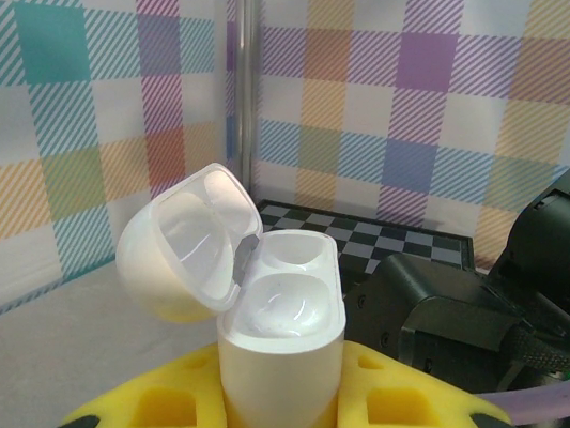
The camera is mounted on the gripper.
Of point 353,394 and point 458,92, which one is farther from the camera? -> point 458,92
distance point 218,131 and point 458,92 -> 0.438 metres
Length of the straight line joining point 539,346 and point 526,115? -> 0.584 metres
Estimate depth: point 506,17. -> 0.614 metres
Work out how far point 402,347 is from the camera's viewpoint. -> 0.159 metres
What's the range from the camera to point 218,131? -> 0.827 metres
